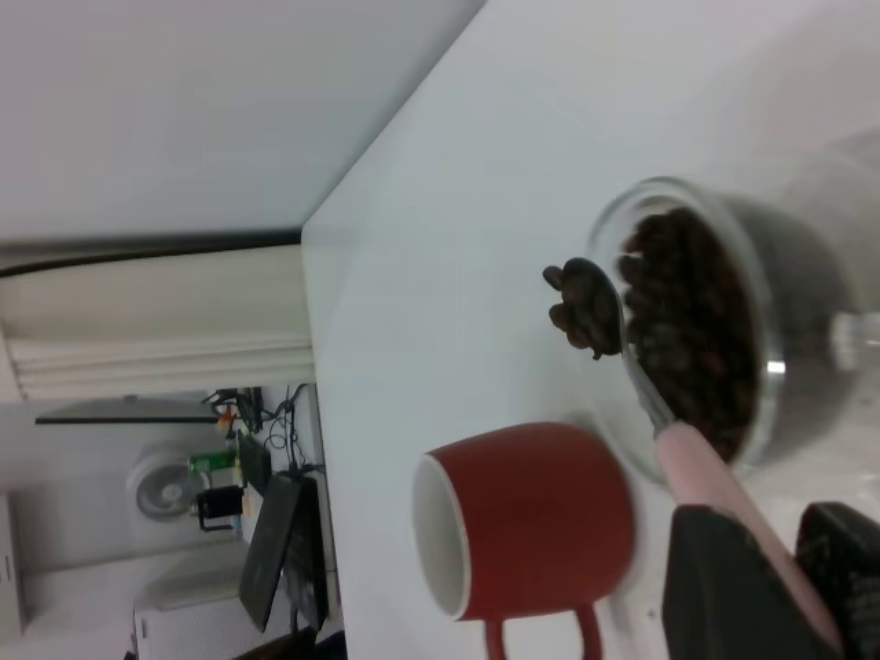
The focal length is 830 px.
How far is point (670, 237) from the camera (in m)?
0.245
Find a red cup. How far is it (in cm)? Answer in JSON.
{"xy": [524, 525], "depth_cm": 37.1}
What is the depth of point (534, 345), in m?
0.476
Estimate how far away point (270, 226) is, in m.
1.011
